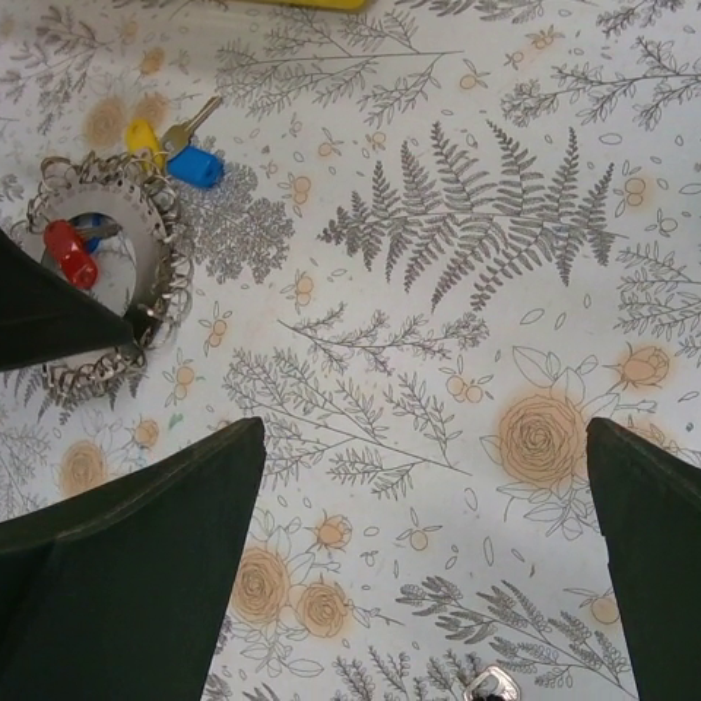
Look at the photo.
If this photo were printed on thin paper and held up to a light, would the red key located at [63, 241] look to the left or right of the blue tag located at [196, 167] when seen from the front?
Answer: Left
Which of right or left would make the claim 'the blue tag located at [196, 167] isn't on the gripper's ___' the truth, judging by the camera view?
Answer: Right
